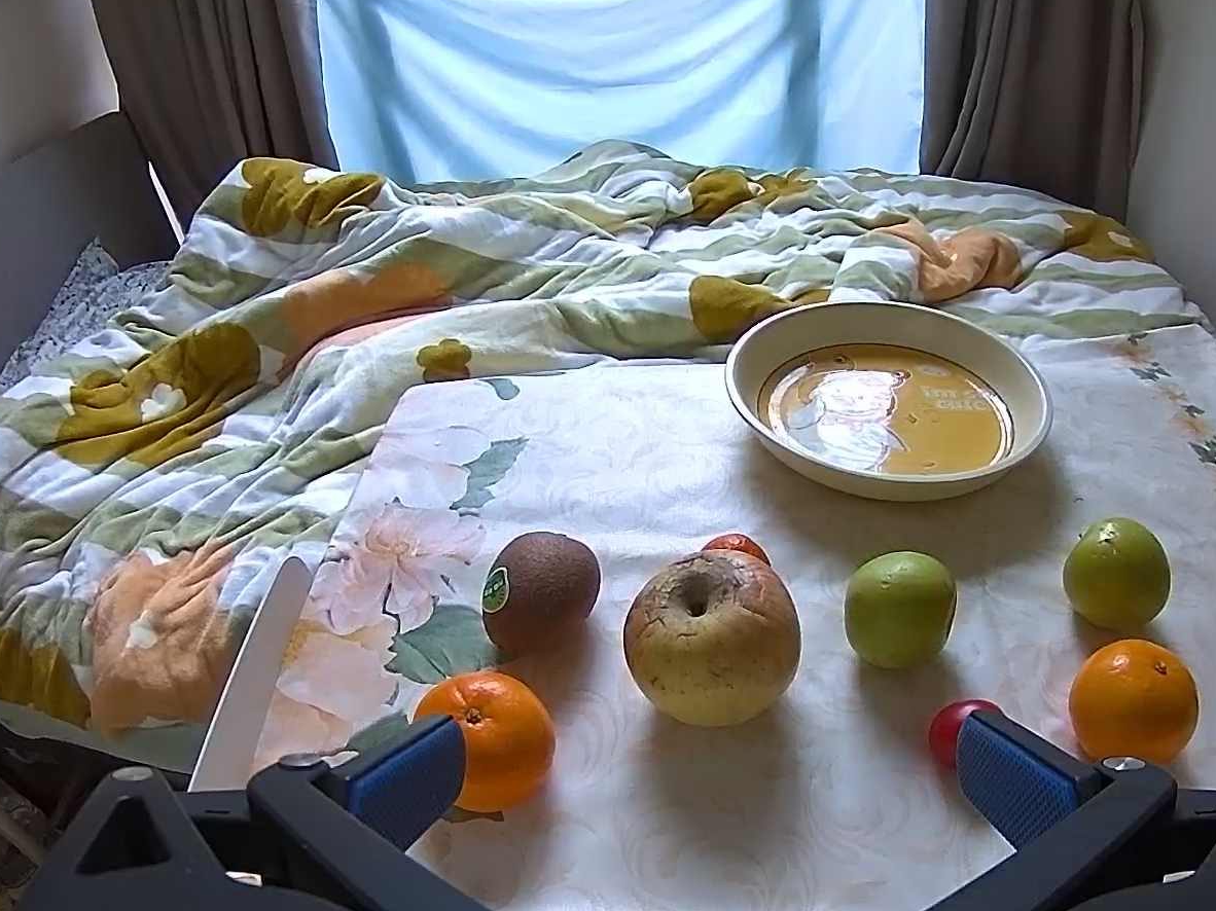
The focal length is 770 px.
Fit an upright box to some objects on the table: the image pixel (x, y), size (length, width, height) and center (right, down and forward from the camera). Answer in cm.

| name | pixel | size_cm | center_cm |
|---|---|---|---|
| green fruit | [899, 607] | [4.3, 3.5, 4.6] | [12.0, 7.0, 30.1] |
| green fruit | [1116, 576] | [4.8, 3.9, 4.6] | [23.3, 5.6, 29.5] |
| brown kiwi | [540, 585] | [5.3, 4.1, 4.0] | [-3.1, 6.6, 34.0] |

